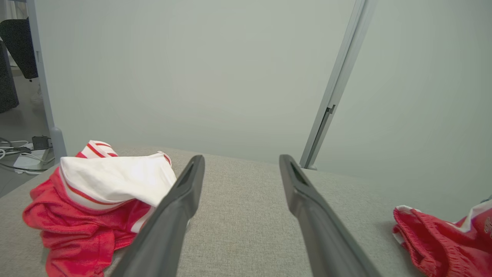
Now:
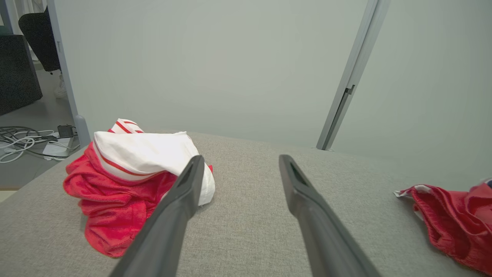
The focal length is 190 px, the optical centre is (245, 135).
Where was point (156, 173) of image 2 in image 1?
[126, 201]
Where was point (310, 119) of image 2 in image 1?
[293, 136]
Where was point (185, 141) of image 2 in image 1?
[162, 164]
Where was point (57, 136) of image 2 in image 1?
[31, 147]
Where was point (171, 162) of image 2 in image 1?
[143, 189]
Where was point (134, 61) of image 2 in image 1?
[116, 74]
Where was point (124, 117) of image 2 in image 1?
[103, 130]
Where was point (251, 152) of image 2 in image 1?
[233, 172]
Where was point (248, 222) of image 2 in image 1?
[225, 251]
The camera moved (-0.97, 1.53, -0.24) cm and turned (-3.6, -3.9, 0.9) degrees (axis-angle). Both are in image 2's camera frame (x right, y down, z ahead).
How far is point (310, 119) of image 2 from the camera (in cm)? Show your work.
Match in image 1: (293, 136)
Lens distortion: small
Without the rotation = (293, 136) rotated by (3.6, 3.9, -0.9) degrees = (307, 123)
Parallax in y = 123 - 119 = 4 px, too small to triangulate
Depth by eye ~ 70.2 cm
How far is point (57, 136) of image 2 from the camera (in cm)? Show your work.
Match in image 1: (31, 147)
Lens distortion: too large to triangulate
Depth by eye ~ 95.4 cm
